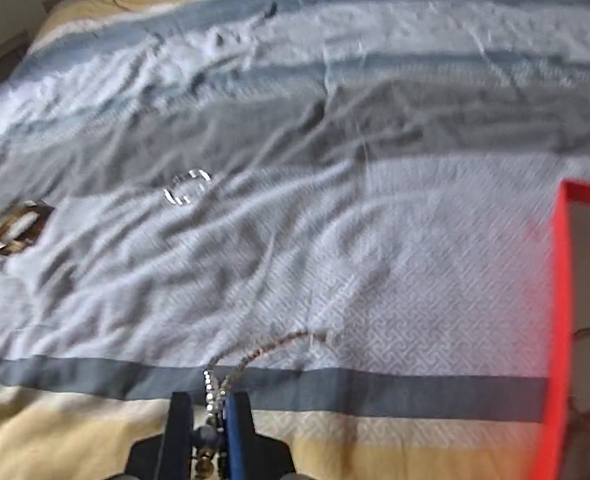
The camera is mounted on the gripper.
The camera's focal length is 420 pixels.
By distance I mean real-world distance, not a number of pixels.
Length of the straight line joining point (x=516, y=61) and point (x=150, y=213)? approximately 18.9 inches
i need the depth for point (x=469, y=370) approximately 7.6 inches
Looking at this photo, what's the depth of point (x=348, y=308)? approximately 9.1 inches
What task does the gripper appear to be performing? Picking up a beaded strand.
quick check: the red jewelry box seen at (x=552, y=381) or point (x=85, y=107) closer to cam? the red jewelry box seen at (x=552, y=381)
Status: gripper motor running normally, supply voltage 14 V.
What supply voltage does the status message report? 14 V
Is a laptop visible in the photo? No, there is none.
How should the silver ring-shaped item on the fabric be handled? Grip it gently by its rim.
